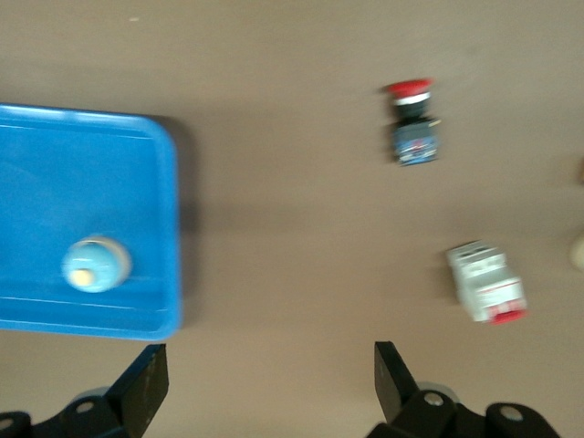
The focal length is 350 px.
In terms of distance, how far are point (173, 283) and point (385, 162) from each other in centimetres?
26.9

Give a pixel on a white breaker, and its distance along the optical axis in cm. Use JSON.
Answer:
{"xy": [485, 286], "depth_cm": 35.7}

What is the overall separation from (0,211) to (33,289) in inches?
4.10

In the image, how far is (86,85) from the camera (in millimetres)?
356

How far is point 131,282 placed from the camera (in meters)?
0.43

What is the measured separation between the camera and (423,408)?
0.10 meters

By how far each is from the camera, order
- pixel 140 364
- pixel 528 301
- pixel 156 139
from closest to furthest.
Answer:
pixel 140 364, pixel 156 139, pixel 528 301

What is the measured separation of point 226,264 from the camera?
42.2cm

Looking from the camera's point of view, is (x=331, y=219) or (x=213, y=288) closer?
(x=331, y=219)

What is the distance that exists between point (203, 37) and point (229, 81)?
46 mm

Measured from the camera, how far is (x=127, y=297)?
0.44 metres

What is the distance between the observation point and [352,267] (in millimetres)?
421

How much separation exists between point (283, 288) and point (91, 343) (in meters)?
0.27

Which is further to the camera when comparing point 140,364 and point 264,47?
point 264,47

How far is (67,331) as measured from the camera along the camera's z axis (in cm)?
42.6

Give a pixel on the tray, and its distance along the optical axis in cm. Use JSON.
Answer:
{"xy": [91, 201], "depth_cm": 39.5}

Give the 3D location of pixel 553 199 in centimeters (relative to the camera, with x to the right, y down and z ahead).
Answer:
(28.9, -2.3, 39.0)

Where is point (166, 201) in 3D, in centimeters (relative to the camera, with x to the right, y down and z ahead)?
(-13.1, -2.0, 36.3)

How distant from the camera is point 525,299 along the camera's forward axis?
1.423ft
